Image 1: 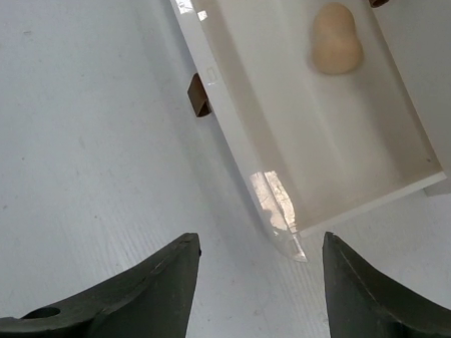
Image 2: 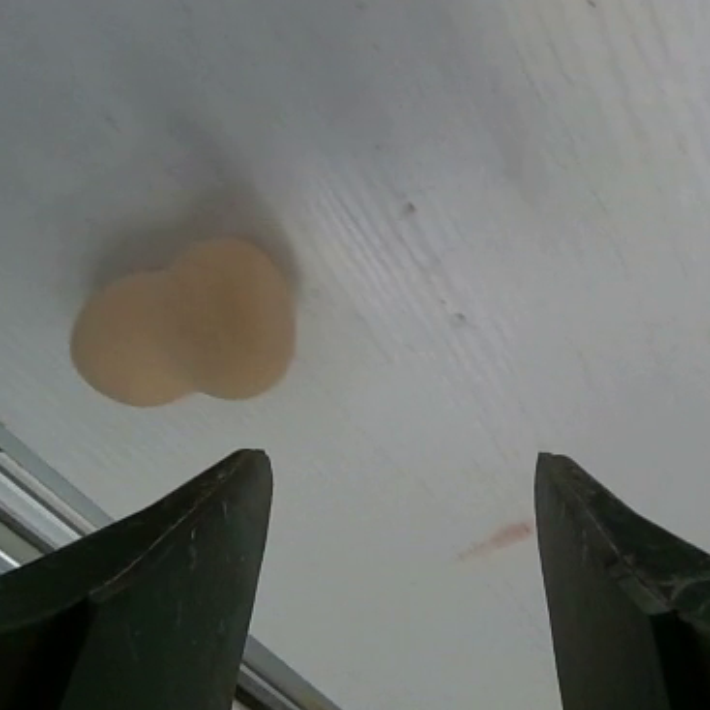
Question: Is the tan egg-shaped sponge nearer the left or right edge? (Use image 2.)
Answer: left

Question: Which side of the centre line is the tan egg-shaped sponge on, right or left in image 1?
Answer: right

